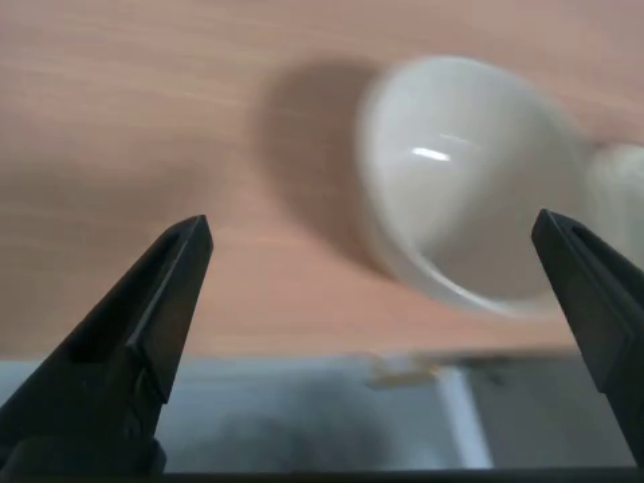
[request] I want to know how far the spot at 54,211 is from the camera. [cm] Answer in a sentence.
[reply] As far as I can tell, the spot at 54,211 is 18.9 cm from the camera.
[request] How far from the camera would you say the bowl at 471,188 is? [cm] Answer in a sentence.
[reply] Along the camera's viewing axis, the bowl at 471,188 is 25.9 cm out.
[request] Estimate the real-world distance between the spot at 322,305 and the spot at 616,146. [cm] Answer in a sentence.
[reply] Measured in 3D, the distance from the spot at 322,305 to the spot at 616,146 is 29.8 cm.
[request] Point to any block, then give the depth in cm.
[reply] This photo doesn't show any block.
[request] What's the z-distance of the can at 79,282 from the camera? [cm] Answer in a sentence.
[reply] This image doesn't seem to have a can in it.
